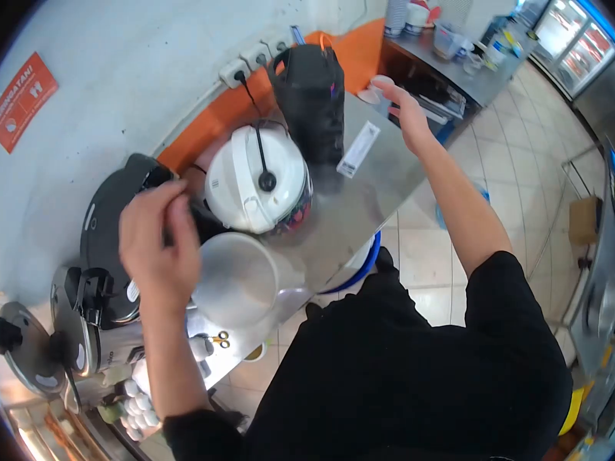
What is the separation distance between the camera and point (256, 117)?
0.82 metres

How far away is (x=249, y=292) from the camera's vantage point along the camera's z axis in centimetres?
57.7

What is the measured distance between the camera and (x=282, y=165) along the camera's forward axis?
20.02 inches

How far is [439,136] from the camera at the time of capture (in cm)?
124.3

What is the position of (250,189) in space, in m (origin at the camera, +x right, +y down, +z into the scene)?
(-0.121, -0.086, 0.485)

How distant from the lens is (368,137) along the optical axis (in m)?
0.74

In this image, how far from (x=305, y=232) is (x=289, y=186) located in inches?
16.63

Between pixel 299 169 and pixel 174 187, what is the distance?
0.36 meters

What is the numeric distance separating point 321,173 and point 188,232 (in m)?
0.73

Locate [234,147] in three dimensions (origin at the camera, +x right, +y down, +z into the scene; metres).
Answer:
(-0.168, -0.192, 0.504)

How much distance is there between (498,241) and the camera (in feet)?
0.93

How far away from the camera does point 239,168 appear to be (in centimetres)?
49.0

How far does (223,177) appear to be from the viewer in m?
0.53

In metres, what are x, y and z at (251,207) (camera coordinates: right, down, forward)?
(-0.118, -0.049, 0.488)

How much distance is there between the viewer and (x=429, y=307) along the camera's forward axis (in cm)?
141.9
